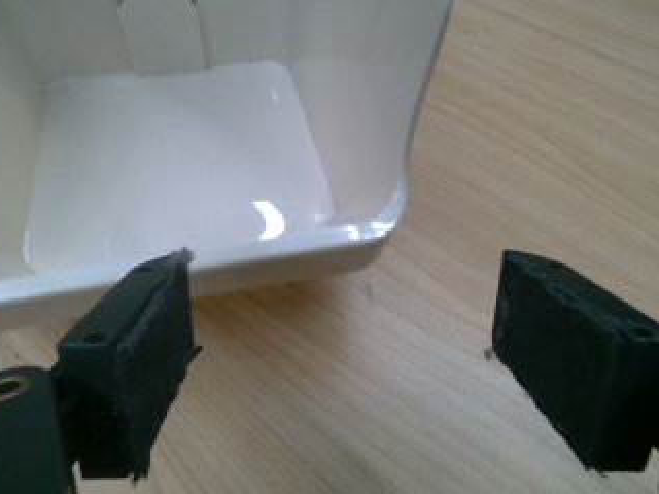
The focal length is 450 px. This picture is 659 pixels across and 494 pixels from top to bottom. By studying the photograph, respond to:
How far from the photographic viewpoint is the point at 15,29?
202 millimetres

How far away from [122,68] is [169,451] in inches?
7.69

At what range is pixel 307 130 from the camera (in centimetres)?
22.4

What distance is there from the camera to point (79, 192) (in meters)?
0.190

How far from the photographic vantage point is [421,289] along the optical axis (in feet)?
0.595

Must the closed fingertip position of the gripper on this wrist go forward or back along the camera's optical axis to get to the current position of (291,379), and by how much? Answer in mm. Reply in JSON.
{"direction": "forward", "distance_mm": 44}

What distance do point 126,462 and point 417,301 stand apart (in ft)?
0.431

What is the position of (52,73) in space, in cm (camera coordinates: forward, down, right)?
(22.3, -9.0, -14.3)

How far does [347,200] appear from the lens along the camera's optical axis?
18.6 cm

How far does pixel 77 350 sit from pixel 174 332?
2.3 centimetres

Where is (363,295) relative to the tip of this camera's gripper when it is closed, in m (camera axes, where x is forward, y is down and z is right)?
(0.065, 0.013, 0.010)

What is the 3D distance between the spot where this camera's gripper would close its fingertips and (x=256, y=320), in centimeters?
6.7

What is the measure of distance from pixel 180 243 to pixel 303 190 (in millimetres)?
59

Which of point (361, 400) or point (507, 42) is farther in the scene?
point (507, 42)

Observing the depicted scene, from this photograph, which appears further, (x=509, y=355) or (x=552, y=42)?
(x=552, y=42)

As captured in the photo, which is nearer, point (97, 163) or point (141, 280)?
point (141, 280)

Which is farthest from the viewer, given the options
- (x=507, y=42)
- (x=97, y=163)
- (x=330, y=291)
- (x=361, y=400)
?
(x=507, y=42)

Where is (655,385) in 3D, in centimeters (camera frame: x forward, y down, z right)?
(6.7, 2.0, 4.7)

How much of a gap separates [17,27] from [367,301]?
0.206m

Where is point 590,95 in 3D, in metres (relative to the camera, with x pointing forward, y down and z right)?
(0.262, -0.087, 0.149)

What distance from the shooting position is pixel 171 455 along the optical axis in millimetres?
140

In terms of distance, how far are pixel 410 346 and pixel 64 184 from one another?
0.163 meters

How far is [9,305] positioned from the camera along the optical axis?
0.321 feet

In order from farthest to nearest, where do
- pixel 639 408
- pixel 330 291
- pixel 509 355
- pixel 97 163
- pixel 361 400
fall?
pixel 97 163 > pixel 330 291 > pixel 361 400 > pixel 509 355 > pixel 639 408

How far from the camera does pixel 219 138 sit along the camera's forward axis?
0.215 meters

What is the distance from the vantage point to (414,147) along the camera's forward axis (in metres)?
0.227

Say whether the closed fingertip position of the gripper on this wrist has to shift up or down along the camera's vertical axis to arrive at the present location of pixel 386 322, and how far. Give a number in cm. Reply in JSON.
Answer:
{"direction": "down", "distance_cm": 2.2}
